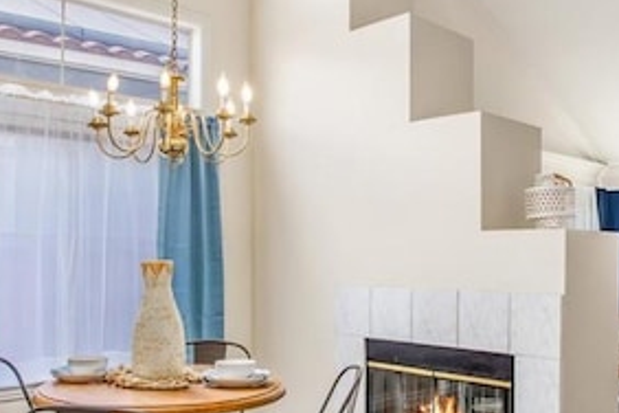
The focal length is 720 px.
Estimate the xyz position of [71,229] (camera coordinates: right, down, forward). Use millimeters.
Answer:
(-1407, 148, 4324)

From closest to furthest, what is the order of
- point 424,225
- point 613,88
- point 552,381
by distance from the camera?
point 552,381, point 424,225, point 613,88

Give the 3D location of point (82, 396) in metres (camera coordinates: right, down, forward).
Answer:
(-0.80, 0.67, 2.51)

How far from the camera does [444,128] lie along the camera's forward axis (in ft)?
13.0

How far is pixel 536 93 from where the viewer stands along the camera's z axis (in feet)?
26.9

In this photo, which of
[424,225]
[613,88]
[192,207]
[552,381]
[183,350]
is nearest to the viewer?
[183,350]

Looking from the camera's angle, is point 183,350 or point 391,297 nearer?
point 183,350

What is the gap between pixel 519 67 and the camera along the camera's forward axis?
26.2 feet

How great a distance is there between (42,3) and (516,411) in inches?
138

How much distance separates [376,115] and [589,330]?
5.71 ft

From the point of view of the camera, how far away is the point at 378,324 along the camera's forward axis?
4.25 meters

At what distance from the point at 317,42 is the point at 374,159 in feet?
3.07

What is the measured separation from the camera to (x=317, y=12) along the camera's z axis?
480cm

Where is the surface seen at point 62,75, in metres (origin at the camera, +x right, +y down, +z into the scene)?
(-1.44, -0.75, 4.35)

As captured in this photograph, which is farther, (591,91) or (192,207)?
(591,91)

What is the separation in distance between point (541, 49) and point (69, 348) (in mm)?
5897

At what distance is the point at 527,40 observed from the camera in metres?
7.83

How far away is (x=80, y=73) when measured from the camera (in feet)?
14.6

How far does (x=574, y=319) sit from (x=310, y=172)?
6.64 feet

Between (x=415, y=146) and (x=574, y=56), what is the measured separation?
4451 millimetres

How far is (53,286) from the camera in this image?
4235 mm

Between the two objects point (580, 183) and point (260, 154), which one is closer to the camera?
point (260, 154)

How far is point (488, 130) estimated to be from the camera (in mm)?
3820
